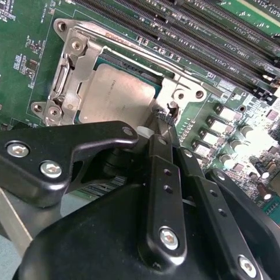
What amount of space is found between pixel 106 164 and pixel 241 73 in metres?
0.10

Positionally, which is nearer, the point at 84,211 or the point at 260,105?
the point at 84,211

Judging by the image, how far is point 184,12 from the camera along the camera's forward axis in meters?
0.13

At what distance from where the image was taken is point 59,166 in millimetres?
76

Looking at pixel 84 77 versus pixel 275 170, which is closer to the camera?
pixel 84 77

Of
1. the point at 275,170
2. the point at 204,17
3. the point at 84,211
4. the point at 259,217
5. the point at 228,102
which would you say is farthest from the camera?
the point at 275,170

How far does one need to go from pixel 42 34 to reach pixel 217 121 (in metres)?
0.12

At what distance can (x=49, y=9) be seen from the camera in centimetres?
13.1

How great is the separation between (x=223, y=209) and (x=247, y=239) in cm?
2.3

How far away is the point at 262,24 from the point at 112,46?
82 mm

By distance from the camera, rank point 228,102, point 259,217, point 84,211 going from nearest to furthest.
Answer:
point 84,211
point 259,217
point 228,102

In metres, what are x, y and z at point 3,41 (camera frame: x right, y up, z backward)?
(-0.083, 0.060, -0.139)

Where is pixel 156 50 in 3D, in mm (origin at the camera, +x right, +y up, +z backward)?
(10, 54, -139)

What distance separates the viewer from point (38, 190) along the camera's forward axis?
0.07m

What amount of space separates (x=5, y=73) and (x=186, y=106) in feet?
0.40

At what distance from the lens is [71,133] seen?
0.09 m

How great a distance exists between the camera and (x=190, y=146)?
171 millimetres

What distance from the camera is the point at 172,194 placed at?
84 millimetres

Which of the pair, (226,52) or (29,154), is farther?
(226,52)

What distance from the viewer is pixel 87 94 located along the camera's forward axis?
0.478ft

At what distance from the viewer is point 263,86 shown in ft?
0.47

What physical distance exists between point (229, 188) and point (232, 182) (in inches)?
0.40

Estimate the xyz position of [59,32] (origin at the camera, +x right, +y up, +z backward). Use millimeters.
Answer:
(-47, 63, -135)
